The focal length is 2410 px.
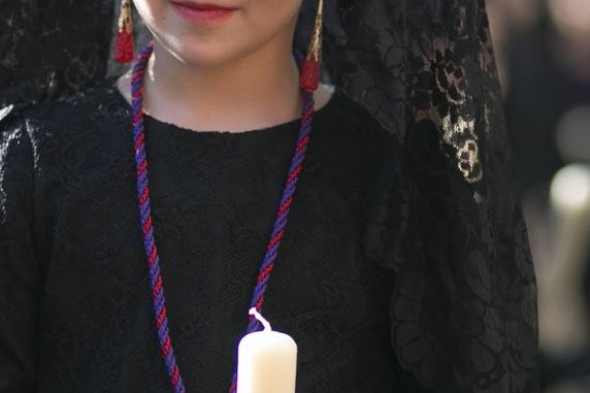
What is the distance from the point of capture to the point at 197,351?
271 centimetres

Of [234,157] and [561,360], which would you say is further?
[561,360]

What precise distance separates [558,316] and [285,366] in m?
6.14

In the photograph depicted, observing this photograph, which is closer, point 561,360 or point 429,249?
point 429,249

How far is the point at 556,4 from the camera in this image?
11.0 meters

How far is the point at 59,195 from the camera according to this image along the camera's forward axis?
2.73m

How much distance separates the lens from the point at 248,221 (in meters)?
2.75

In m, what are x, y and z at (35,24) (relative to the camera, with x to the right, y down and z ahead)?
(-0.31, -0.21, 2.92)

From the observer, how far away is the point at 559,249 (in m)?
8.12

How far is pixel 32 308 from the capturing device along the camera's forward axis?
2714mm

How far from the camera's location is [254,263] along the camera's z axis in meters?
2.74

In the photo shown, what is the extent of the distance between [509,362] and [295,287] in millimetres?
281

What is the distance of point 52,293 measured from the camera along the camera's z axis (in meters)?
2.71

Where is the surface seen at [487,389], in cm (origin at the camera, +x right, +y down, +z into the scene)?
(22, 22, 279)

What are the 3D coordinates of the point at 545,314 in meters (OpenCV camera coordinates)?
(0.86, 0.40, 8.25)

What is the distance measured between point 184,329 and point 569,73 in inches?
307

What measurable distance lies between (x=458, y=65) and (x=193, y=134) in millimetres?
325

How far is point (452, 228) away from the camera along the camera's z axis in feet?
9.28

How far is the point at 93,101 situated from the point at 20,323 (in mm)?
291

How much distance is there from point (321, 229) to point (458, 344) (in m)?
0.21

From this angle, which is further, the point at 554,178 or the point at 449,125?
the point at 554,178
